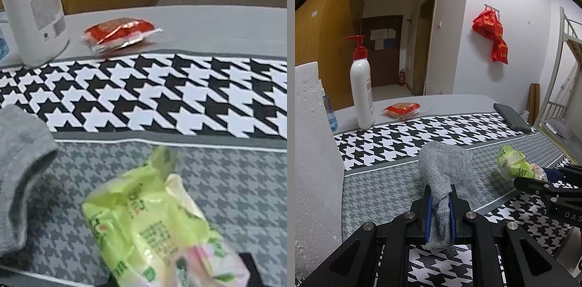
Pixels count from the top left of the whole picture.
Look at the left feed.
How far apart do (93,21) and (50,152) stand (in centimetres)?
32.4

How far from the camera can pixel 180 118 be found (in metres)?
0.23

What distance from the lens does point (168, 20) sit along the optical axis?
0.38m

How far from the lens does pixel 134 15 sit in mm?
417

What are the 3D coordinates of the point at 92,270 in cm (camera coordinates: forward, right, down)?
(15.4, -2.7, 6.4)

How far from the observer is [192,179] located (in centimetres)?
18.7

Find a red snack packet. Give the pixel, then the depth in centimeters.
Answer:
(121,32), 31.7 centimeters

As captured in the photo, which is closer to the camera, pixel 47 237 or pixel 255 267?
pixel 255 267

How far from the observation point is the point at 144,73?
0.29 metres

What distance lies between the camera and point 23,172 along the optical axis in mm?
148

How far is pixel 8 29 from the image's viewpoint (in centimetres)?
49.7

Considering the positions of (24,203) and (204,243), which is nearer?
(204,243)

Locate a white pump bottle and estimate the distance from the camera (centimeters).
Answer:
(29, 0), 29.9 centimeters

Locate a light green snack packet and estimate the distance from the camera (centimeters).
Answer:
(168, 241), 10.3 centimeters

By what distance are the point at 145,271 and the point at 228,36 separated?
0.29 metres

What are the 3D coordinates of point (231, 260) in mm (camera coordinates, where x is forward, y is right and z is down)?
(97, 28, 38)

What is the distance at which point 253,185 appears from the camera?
177 millimetres

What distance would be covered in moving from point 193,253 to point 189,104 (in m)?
0.16

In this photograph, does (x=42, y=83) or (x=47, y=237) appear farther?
(x=42, y=83)

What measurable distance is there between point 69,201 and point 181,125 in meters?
0.09
